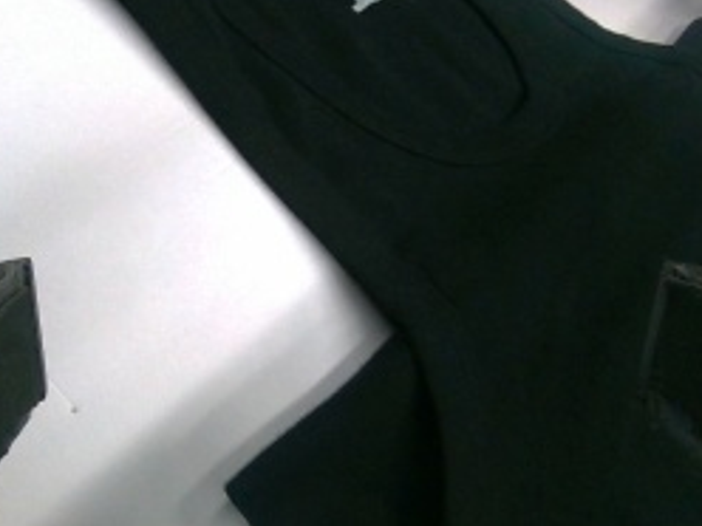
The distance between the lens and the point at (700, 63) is 0.34 m.
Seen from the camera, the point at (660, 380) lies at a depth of 0.09 m.
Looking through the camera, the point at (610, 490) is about 0.19 m away.
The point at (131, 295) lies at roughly 0.16 m from the camera.
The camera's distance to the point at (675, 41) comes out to 0.35 m.
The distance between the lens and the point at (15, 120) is 0.17 m.
